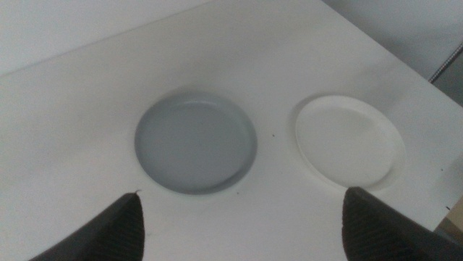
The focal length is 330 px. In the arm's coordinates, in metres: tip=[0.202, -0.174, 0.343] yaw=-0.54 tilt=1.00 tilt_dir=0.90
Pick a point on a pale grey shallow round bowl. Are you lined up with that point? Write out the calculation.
Pale grey shallow round bowl: pixel (196, 141)
Spot straight below the gripper: below the picture
Error right in the picture ≈ 0.000 m
Error up in the picture ≈ 0.253 m
Picture right, in the arm's axes = (cos(yaw), sin(yaw)) = (cos(-0.54), sin(-0.54)) = (0.858, -0.514)
Picture up, in the arm's axes = (-sin(yaw), cos(yaw)) = (0.514, 0.858)
Move = error right × picture right + error up × picture up = 0.000 × (0.858, -0.514) + 0.253 × (0.514, 0.858) = (0.130, 0.217) m
Goal = tip + move = (0.202, -0.174) + (0.130, 0.217) = (0.332, 0.043) m
Length of the move = √(0.130² + 0.217²) = 0.253 m
Lined up (within 0.02 m)? 0.253 ≥ 0.02, so no
